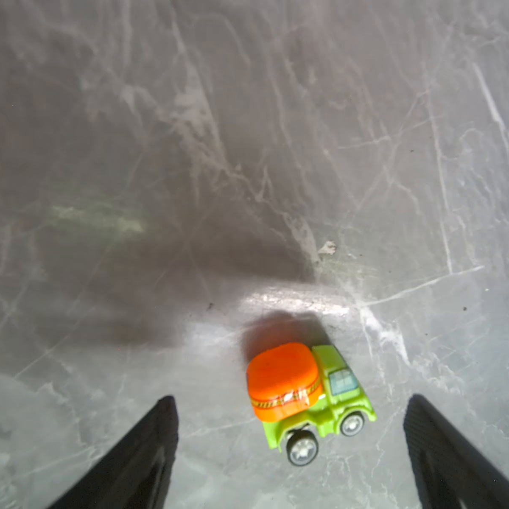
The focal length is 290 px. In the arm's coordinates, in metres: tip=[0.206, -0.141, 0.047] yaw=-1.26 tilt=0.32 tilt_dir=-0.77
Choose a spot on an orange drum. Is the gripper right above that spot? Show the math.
Orange drum: pixel (285, 389)
Where the gripper would land: (276, 371)
Gap right in the image: about 0.002 m
Gap up in the image: about -0.004 m
Image right, in the arm's axes = (cos(yaw), sin(yaw)) = (cos(-1.26), sin(-1.26)) = (0.306, -0.952)
Image up, in the arm's axes = (-sin(yaw), cos(yaw)) = (0.952, 0.306)
Move = gap right * image right + gap up * image up = 0.002 * (0.306, -0.952) + (-0.004) * (0.952, 0.306) = (-0.003, -0.003) m
Goal = tip + move = (0.206, -0.141) + (-0.003, -0.003) = (0.203, -0.144) m
Length of the move = sqrt((-0.003)^2 + (-0.003)^2) = 0.004 m
Lined up (within 0.02 m)? 0.004 < 0.02, so yes
